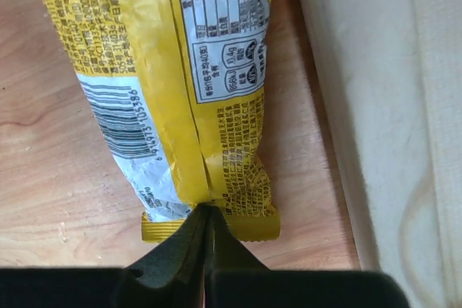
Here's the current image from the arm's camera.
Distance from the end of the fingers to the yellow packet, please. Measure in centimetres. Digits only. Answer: 5.7
